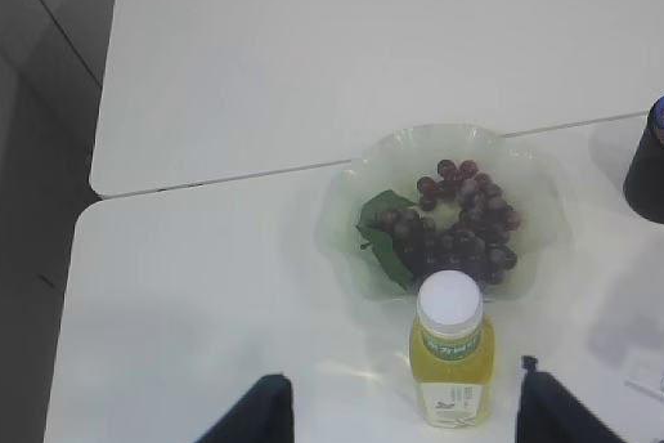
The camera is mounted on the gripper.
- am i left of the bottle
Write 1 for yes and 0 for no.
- 1
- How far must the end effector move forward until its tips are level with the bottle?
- Around 248 mm.
